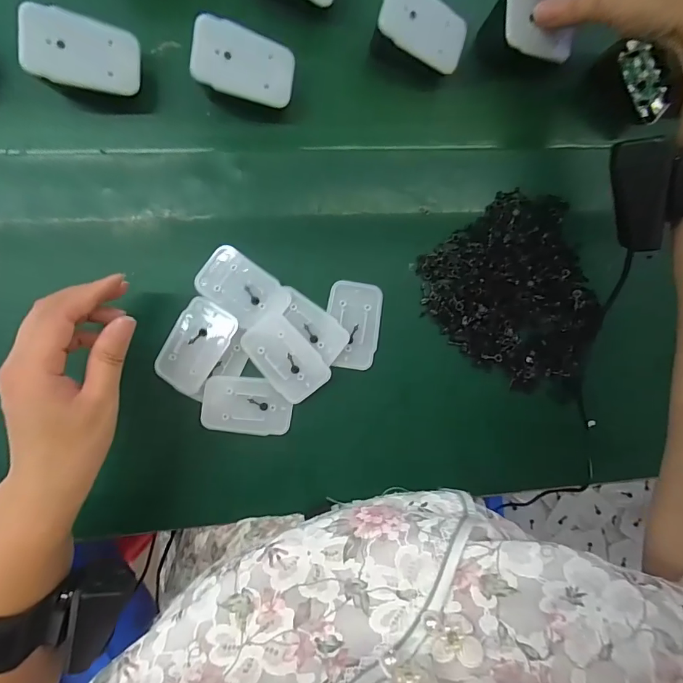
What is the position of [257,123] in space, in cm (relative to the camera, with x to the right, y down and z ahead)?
(-6.8, -17.6, 33.5)

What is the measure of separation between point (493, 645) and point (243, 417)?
221 millimetres

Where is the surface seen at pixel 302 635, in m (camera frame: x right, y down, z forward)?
(-0.019, 0.144, 0.203)

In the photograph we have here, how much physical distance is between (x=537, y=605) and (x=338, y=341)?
0.688ft

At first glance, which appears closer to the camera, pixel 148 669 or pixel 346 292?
pixel 148 669

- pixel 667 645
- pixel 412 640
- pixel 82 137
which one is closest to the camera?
pixel 667 645

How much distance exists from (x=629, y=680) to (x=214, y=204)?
35.3cm

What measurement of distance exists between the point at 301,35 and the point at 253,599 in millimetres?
388

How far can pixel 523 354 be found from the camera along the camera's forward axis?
0.357 m

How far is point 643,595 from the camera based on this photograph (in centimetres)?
16.9

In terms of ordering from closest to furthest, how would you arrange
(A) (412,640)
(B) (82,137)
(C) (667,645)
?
(C) (667,645), (A) (412,640), (B) (82,137)

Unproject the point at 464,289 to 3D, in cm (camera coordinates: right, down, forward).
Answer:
(10.2, -4.3, 34.2)

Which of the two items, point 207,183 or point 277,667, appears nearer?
point 277,667

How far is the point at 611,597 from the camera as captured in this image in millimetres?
170

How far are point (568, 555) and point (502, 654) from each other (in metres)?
0.052

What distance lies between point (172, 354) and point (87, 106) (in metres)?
0.193

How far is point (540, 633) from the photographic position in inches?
6.92

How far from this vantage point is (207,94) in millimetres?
321

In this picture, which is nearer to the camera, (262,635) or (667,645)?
(667,645)

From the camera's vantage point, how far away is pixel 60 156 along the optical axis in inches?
12.21

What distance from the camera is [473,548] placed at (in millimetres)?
201

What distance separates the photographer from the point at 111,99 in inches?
12.04

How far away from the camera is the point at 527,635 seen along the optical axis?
179 mm
